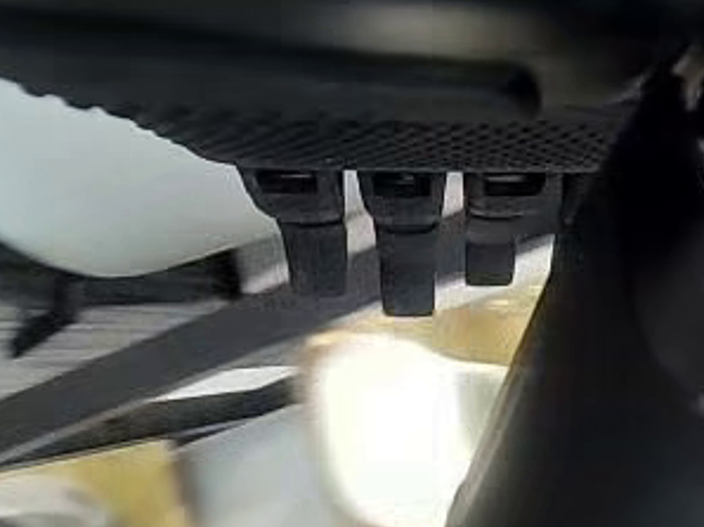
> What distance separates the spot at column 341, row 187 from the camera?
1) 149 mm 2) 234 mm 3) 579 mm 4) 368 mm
1) 149 mm
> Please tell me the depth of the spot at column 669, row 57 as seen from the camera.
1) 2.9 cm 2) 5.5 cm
2) 5.5 cm
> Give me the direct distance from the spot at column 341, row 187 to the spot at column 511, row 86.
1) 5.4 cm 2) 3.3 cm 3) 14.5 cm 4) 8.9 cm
4) 8.9 cm
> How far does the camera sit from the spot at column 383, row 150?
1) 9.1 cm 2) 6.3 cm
1) 9.1 cm
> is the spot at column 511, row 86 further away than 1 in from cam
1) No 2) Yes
2) Yes
